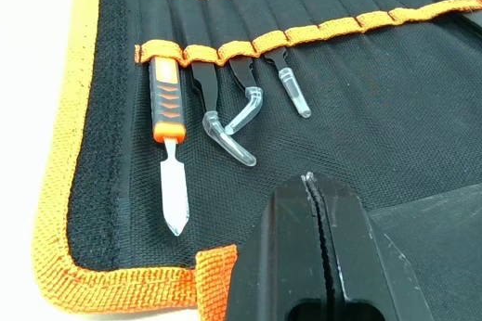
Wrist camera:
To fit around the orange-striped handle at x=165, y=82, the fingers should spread 1.0 centimeters.
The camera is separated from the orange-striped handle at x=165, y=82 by 12.7 centimeters.
